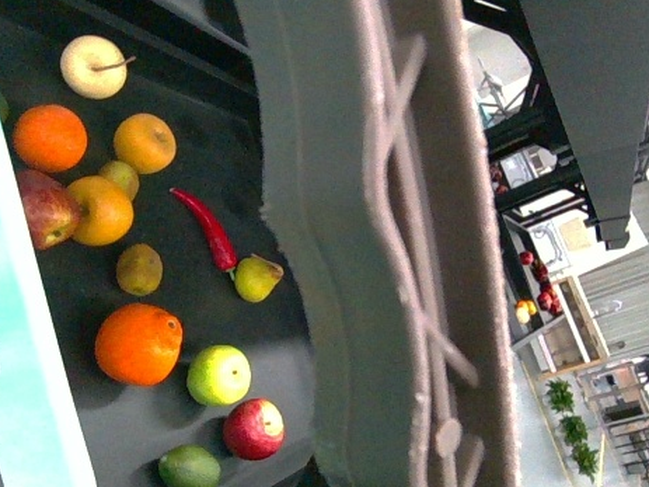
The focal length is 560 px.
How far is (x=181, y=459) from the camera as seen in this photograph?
2.029 ft

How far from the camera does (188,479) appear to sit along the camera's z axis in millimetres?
613

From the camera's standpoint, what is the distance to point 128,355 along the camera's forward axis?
59.3 cm

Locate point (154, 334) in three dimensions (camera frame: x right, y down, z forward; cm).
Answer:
(-18.3, 9.9, 60.3)

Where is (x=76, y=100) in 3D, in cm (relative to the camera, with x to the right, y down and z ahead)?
(-32.8, -18.8, 75.5)

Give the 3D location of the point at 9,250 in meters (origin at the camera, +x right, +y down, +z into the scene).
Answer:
(-0.111, 0.003, 0.198)

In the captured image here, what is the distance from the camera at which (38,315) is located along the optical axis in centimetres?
19.8

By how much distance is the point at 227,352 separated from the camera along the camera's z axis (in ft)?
2.350

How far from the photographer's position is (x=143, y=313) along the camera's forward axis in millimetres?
613

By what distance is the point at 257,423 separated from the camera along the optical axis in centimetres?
71.8

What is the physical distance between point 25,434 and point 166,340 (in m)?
0.414

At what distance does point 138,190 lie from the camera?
2.449 feet

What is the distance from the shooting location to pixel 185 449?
24.84 inches
